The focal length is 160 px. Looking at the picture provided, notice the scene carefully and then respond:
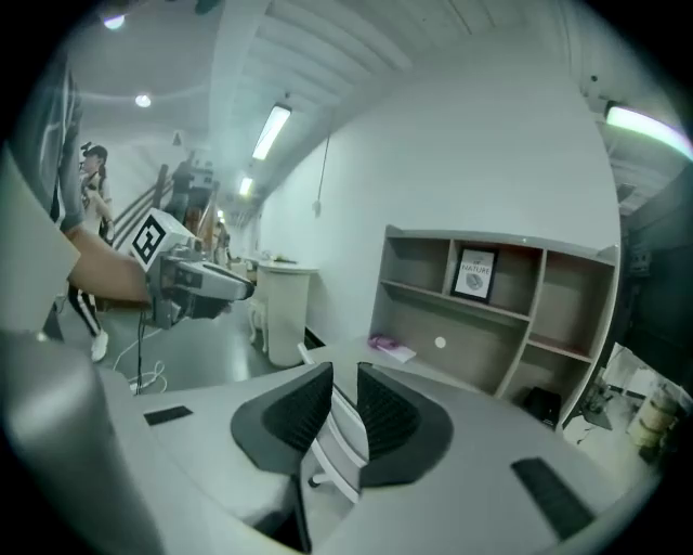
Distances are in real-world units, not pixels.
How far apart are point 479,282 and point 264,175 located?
170.74 inches

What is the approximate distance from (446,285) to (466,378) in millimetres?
423

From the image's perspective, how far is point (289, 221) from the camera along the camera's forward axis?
2.212 m

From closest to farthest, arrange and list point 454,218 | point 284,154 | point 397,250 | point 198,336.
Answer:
point 454,218 → point 397,250 → point 198,336 → point 284,154

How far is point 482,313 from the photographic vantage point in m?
0.522

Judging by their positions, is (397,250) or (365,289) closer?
(397,250)

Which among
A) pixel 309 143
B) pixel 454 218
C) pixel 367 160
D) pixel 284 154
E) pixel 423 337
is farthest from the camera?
pixel 284 154

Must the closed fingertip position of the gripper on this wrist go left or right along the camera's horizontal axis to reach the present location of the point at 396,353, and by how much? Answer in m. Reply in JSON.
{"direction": "right", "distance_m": 0.254}

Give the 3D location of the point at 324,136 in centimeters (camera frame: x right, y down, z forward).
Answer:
(-25.5, -170.4, 151.5)

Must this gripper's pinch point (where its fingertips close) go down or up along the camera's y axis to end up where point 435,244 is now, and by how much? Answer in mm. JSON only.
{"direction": "up", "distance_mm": 225}

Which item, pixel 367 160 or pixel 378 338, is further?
pixel 367 160

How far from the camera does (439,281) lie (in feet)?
2.206

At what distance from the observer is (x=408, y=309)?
79.4 cm

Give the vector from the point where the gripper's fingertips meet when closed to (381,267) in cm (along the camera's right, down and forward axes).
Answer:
(18.0, -12.6, 67.6)

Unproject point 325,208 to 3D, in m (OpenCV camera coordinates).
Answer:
(-0.196, -0.691, 1.448)

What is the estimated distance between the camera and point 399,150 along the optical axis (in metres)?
0.806

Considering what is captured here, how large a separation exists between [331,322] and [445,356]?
36.24 inches

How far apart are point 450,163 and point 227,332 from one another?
7.242ft

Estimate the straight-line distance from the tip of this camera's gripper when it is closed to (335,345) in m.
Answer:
0.720

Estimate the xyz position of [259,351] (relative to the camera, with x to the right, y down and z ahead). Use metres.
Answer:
(-0.752, 0.602, 1.251)

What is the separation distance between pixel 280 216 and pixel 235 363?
235.0cm

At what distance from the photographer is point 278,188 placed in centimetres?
279.0

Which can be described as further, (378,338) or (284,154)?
(284,154)

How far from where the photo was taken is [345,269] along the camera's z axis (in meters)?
1.212

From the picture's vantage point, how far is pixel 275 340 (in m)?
1.132

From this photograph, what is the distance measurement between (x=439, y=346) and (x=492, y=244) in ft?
1.591

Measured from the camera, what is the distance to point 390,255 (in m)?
0.802
